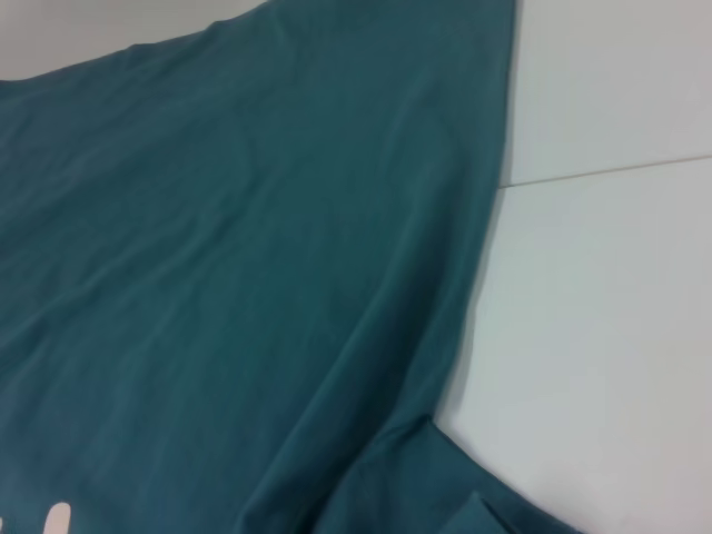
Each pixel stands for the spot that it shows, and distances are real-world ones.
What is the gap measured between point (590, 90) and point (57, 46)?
1.962 feet

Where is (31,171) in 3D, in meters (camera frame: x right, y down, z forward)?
(-0.253, -0.076, 0.522)

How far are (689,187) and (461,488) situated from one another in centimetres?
17.1

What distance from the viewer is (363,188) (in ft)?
1.231

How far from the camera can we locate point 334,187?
384 millimetres

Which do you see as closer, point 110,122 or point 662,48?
point 662,48

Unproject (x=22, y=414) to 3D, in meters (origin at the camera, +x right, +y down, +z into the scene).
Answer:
(-0.164, 0.070, 0.329)

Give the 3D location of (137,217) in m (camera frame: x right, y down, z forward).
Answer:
(-0.142, -0.034, 0.428)

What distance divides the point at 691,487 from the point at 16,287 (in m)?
0.374

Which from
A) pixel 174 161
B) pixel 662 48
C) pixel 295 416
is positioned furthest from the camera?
pixel 174 161

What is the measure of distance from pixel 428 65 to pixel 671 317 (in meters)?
0.254

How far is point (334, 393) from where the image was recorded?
27.1cm

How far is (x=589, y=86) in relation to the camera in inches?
14.85

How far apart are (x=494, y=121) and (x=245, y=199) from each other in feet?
0.499

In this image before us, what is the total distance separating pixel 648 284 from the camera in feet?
0.890

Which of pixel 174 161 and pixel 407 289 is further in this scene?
pixel 174 161

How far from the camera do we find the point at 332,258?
340 mm

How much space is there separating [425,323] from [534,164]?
0.112 m

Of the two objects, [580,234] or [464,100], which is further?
[464,100]

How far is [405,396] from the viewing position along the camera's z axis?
26.0 cm

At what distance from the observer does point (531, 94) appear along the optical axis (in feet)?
1.278

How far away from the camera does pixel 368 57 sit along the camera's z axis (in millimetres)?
480

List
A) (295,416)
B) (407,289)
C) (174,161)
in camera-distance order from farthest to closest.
(174,161)
(407,289)
(295,416)
